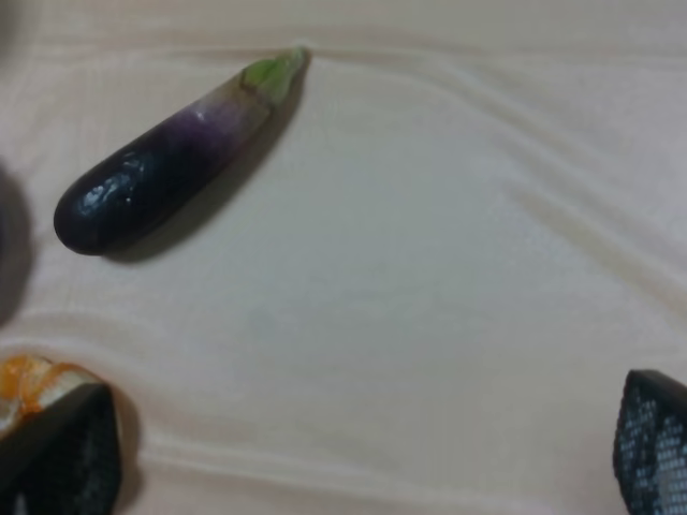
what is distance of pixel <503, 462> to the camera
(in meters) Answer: 0.359 m
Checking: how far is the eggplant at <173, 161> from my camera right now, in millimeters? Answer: 357 mm
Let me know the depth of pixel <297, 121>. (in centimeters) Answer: 39.2 cm
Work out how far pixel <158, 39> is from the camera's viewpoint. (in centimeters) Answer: 40.5 cm
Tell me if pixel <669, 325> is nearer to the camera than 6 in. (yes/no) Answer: no
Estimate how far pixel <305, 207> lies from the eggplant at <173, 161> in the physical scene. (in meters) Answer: 0.079 m
